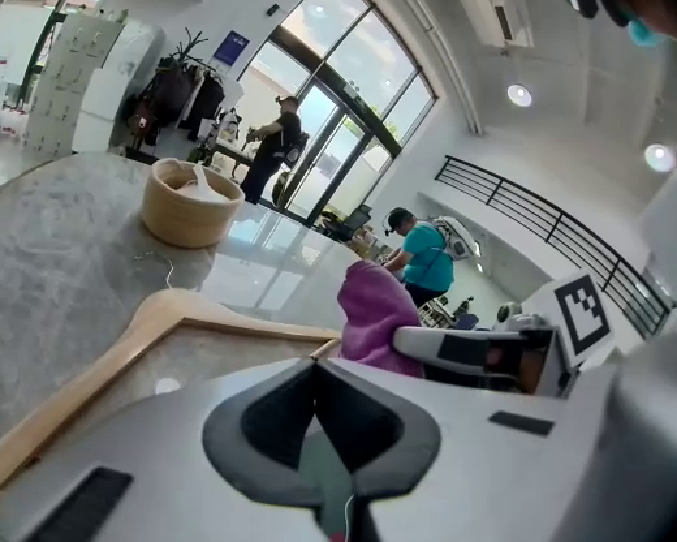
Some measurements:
Report the depth value at the point at (309, 172). (Unit: meters) Leave out the unit.

3.4

How far is the point at (272, 137) from the round tan bowl at (192, 205), in meters? Leave out the unit.

1.9

Camera distance of the round tan bowl at (192, 205), in meters? Leave out the unit.

0.2

